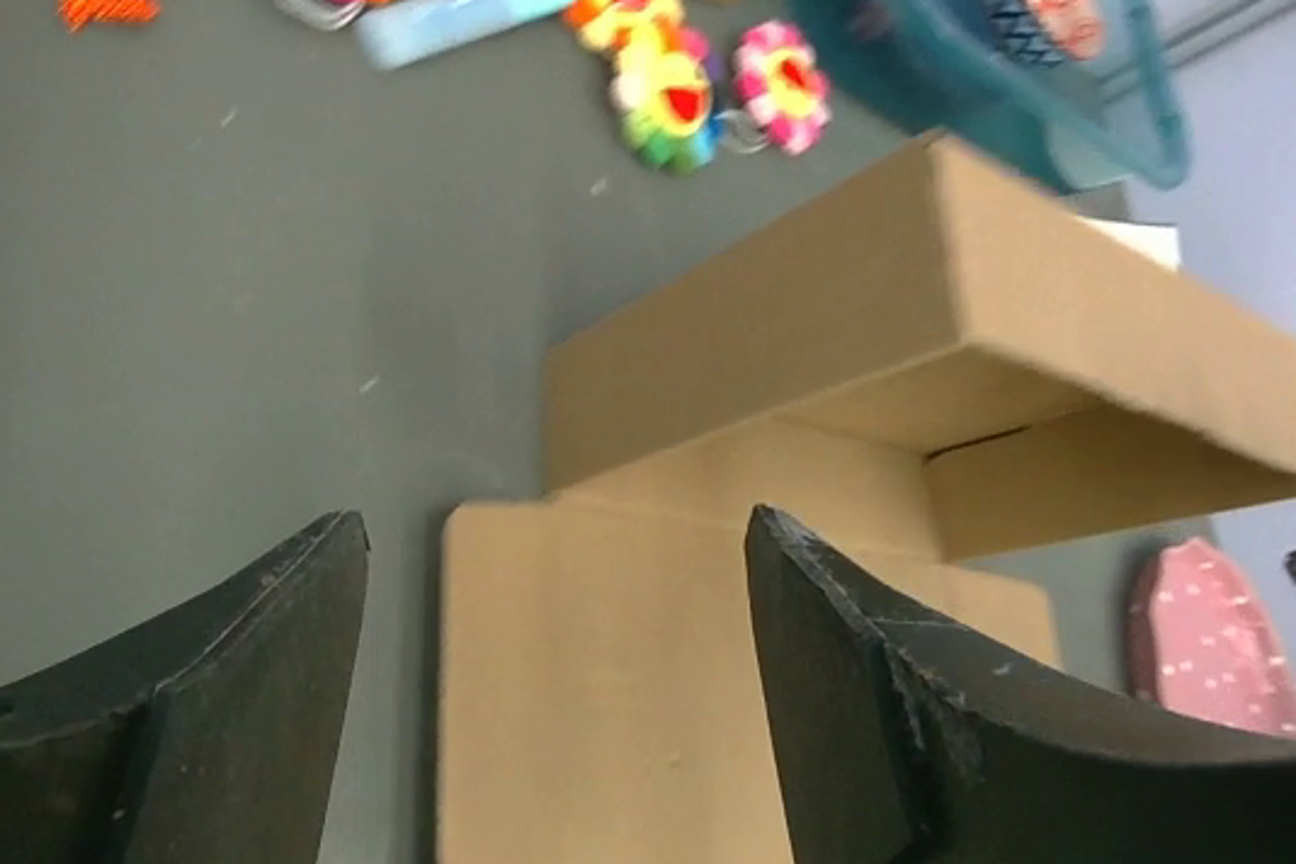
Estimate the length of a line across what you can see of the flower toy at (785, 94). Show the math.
Physical size ≈ 7.1 cm
Edges: (754, 27), (809, 146)
Size in the image = √((809 − 754)² + (146 − 27)²) = 131 px
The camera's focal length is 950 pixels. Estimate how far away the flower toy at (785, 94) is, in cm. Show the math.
Distance = focal length × physical size ÷ size in the image = 950 × 7.1 ÷ 131 = 51.5 cm
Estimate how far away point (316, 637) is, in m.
0.120
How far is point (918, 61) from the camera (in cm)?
54.0
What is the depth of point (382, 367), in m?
0.341
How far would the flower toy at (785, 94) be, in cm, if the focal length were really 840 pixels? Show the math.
Distance = focal length × physical size ÷ size in the image = 840 × 7.1 ÷ 131 = 45.5 cm
